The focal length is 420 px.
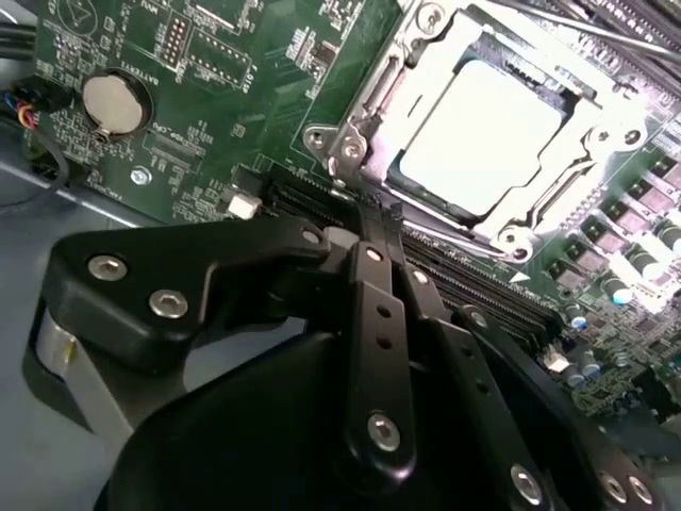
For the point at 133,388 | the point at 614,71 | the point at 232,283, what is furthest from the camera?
the point at 614,71

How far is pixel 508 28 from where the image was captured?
4.94 inches

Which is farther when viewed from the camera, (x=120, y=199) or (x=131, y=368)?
(x=120, y=199)

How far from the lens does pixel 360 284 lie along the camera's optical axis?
0.098 m

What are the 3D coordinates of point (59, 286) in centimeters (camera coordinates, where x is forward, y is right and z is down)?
(6.8, -4.6, 0.5)

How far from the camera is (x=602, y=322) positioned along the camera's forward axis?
0.189m

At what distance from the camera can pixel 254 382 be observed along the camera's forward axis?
71 mm

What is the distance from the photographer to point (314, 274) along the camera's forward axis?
10.8 centimetres

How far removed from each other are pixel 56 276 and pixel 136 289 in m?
0.012

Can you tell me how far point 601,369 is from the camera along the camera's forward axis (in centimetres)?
20.6

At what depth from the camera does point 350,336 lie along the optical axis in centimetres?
8.2

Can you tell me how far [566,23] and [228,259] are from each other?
0.121m

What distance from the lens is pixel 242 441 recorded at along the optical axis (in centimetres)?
6.1

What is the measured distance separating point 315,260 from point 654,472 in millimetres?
180

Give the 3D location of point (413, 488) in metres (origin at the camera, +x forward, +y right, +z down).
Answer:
(0.064, 0.011, 0.036)

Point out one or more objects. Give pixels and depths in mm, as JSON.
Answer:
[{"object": "silver cpu cover", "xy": [367, 118], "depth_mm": 141}, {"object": "coin battery", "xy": [112, 101], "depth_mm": 141}]

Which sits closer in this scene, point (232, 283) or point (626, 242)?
point (232, 283)

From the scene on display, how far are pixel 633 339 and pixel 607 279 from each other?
4.1cm
